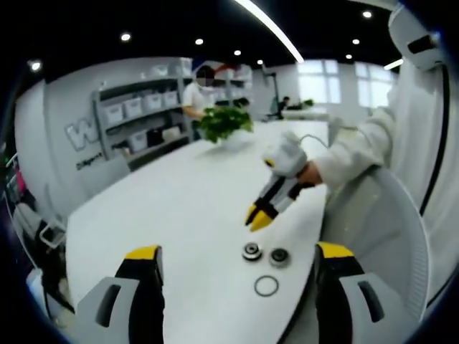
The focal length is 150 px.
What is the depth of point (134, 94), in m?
1.955
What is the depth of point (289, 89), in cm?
427.3
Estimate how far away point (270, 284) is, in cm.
22.7
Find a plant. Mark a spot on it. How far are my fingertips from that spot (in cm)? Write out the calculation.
Where the fingertips would meet: at (239, 247), depth ≈ 11.6 cm
Plant: at (220, 122), depth ≈ 86.5 cm
Ahead = object depth − fingertip depth = 86.5 − 11.6 = 74.9 cm
Right of the fingertips ≈ -8.9 cm
Down from the fingertips ≈ -37.9 cm
Straight-line distance = √(ahead² + right² + down²) = √(74.9² + (-8.9)² + (-37.9)²) = 84.4 cm
